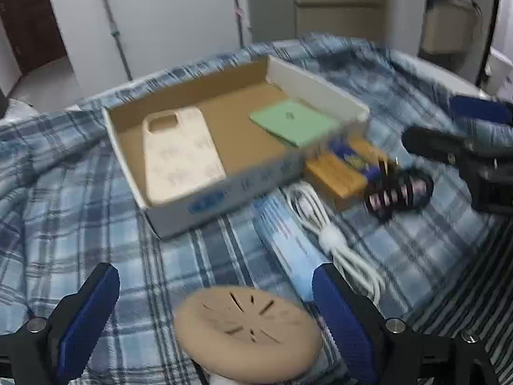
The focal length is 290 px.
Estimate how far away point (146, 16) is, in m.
1.171
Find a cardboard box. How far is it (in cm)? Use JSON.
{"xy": [170, 219], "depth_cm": 21.3}
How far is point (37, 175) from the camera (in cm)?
28.7
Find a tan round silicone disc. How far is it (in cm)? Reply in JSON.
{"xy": [247, 333], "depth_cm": 12.2}
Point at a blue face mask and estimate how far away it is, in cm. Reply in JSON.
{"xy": [287, 242], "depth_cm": 17.0}
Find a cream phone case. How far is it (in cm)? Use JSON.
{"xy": [179, 158], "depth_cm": 27.9}
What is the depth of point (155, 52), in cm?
131.1
